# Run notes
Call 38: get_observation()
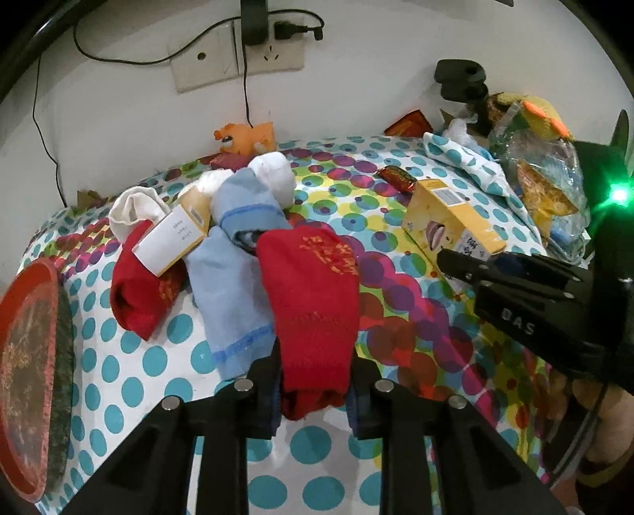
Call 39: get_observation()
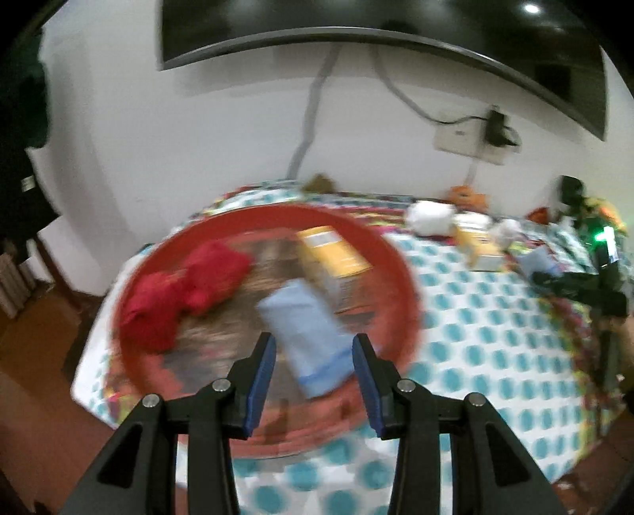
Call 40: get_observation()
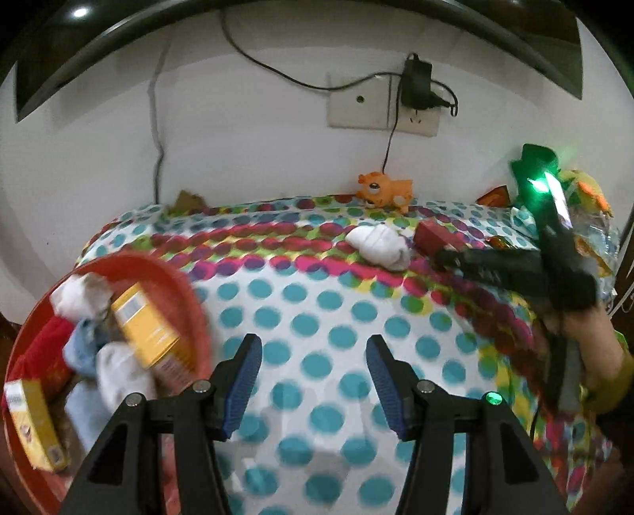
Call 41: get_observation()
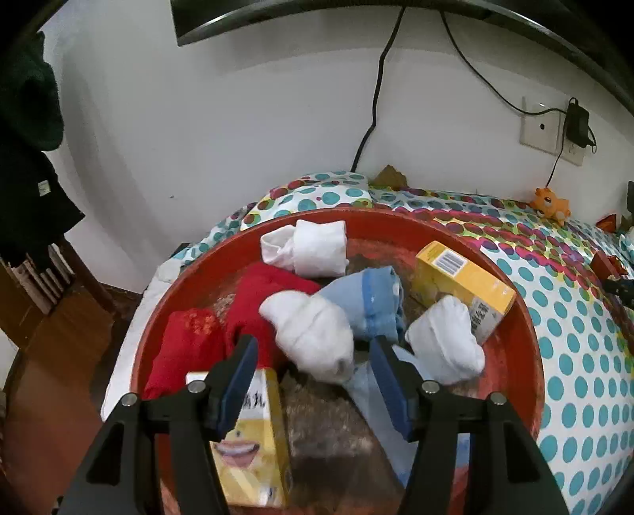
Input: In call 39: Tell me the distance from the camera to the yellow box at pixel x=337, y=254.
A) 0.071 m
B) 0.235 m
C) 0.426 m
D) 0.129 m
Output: B
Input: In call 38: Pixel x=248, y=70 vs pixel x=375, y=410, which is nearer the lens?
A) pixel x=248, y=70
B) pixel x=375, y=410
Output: B
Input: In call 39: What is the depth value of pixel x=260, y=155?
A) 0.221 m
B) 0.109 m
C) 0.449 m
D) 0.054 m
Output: C
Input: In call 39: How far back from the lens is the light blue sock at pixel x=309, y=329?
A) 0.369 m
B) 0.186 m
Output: B
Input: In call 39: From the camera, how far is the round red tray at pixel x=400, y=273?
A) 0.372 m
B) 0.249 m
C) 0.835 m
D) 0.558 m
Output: B
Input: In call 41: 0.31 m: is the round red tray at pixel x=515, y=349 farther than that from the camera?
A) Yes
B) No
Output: B
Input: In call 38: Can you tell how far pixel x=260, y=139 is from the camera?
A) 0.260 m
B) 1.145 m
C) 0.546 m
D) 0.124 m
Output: A
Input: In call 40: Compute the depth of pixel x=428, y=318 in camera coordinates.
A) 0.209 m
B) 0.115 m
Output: A
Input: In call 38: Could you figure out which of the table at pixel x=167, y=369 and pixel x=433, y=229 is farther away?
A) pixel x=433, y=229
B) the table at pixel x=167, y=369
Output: A
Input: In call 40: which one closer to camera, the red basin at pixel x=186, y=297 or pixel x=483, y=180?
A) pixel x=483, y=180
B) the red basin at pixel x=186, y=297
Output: B
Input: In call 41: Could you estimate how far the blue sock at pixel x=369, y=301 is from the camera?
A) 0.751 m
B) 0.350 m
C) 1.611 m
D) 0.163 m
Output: D
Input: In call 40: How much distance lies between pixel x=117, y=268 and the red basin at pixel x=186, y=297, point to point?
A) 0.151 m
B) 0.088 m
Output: A
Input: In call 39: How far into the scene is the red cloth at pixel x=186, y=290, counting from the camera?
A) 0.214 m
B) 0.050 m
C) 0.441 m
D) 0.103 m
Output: A
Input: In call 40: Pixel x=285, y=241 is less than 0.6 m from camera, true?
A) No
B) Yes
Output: B
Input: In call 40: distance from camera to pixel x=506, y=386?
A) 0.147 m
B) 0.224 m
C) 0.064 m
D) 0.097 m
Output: A
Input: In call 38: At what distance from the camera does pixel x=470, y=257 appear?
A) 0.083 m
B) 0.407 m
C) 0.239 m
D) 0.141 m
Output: D
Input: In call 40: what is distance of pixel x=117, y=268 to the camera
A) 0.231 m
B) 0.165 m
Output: A
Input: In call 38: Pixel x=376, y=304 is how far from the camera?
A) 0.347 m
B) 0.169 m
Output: B
